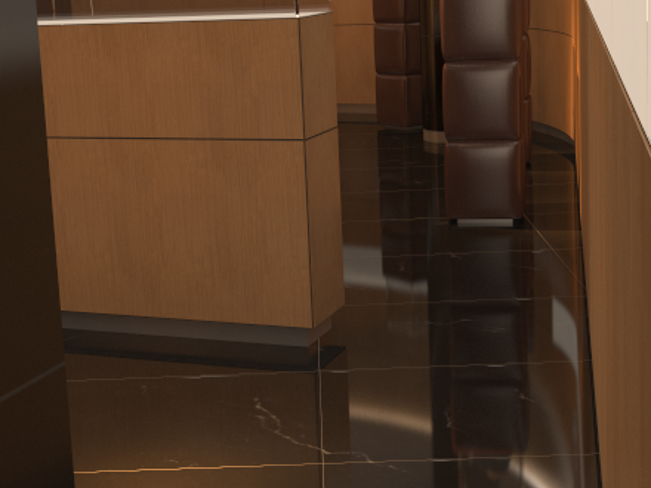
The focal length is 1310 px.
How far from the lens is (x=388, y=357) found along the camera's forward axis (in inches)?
222

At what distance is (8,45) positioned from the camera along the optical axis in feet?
7.87

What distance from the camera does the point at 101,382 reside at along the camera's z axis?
215 inches

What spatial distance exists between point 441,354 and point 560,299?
3.36 ft

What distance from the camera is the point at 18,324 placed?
2475mm

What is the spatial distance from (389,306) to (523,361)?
104 cm

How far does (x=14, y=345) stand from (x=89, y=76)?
3.55m

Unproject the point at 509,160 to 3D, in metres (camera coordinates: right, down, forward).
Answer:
(1.12, -0.51, 8.04)

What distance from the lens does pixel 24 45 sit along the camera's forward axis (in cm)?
245

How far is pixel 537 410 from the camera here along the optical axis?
495 cm

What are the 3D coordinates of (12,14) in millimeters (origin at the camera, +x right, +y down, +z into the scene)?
(-584, -429, 2407)

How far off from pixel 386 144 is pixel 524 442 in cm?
715

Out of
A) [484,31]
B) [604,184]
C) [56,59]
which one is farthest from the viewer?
[484,31]

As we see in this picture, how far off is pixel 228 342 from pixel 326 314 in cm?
47

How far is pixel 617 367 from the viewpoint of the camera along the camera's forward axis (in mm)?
2786

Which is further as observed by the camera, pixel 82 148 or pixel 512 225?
pixel 512 225

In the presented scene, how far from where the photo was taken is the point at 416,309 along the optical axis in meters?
6.35

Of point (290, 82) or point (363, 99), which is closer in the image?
point (290, 82)

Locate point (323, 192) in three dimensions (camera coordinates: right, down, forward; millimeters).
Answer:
(-11, -226, 5777)

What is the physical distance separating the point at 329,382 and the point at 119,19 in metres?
1.85

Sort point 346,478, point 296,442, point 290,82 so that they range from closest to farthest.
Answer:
point 346,478 < point 296,442 < point 290,82

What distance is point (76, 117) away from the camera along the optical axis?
233 inches

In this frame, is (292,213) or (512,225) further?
(512,225)
